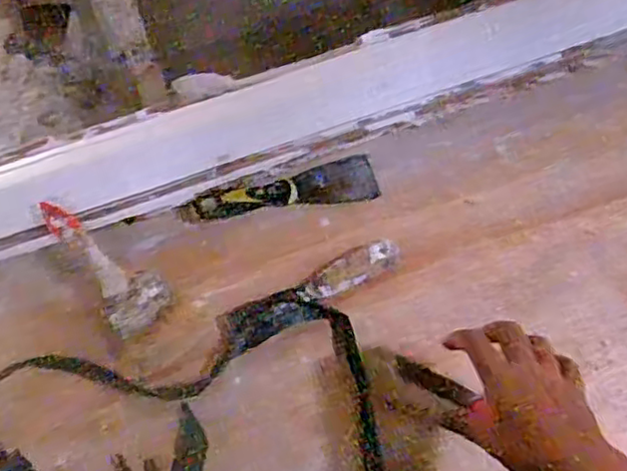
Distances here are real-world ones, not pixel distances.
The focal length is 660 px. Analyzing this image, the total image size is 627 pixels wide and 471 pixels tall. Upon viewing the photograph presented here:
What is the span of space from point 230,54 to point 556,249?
106.2cm

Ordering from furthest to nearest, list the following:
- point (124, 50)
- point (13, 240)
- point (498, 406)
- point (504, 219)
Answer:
point (124, 50), point (504, 219), point (13, 240), point (498, 406)

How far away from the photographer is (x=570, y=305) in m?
0.65

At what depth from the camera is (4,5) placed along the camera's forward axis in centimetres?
195.8

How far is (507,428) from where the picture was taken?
48.6cm

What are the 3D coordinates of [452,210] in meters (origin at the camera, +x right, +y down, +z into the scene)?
(0.145, -0.028, 0.705)

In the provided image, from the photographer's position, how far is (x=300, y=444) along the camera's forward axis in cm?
57.8

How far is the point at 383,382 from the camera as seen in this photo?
0.59 metres

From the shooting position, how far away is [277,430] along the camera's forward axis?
1.914 feet

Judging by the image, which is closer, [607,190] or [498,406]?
[498,406]

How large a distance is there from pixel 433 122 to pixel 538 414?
344 mm

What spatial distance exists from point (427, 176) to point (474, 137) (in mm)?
68

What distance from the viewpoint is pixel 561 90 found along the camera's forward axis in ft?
2.48

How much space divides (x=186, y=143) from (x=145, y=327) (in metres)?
0.20

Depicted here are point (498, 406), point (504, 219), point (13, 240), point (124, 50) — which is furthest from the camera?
point (124, 50)

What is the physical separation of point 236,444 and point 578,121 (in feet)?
1.64

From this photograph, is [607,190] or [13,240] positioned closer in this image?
[13,240]

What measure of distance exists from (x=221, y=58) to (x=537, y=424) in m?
1.26

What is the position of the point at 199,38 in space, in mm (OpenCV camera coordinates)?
(-269, -465, 1525)

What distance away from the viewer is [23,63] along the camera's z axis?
6.503 ft

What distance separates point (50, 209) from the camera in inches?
24.59

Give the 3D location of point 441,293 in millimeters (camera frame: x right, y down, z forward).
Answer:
(128, 58, 684)

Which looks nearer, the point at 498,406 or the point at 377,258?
the point at 498,406
